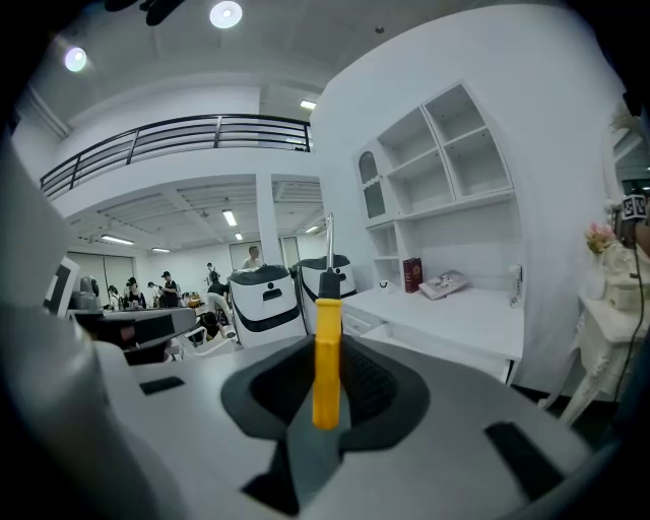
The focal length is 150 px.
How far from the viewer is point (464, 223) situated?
0.760 m

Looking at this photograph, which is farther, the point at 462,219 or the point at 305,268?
the point at 305,268

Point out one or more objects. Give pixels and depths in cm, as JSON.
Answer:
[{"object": "yellow handle", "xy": [325, 356], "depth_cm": 9.7}]

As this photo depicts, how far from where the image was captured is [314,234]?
204.19 inches

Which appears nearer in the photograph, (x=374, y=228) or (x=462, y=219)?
(x=462, y=219)

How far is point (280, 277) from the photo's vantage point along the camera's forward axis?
133.6 cm

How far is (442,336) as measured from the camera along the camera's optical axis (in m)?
0.446

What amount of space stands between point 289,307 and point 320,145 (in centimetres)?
254.3

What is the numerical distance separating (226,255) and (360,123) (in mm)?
5624

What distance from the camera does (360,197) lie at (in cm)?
124.3

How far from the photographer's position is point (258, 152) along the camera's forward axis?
1.973m

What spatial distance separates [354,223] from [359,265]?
51.5cm

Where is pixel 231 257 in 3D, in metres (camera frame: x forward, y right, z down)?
(5.092, -3.523, -0.055)

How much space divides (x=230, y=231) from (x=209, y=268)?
1663 millimetres

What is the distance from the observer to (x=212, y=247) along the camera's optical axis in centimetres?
481.7

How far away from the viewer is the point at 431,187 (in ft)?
2.986

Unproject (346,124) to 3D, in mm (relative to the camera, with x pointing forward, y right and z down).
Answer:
(1545, 244, -1680)

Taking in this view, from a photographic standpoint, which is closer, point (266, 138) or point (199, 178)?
point (199, 178)
